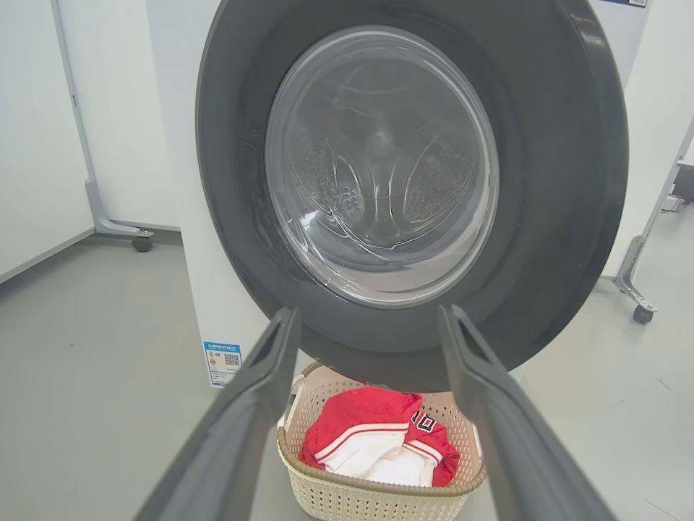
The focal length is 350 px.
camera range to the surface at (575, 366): 37.7 inches
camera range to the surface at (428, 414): 22.0 inches
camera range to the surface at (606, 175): 10.0 inches
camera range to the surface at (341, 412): 20.1 inches
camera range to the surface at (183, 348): 27.8 inches
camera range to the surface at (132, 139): 43.9 inches
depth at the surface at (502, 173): 12.7 inches
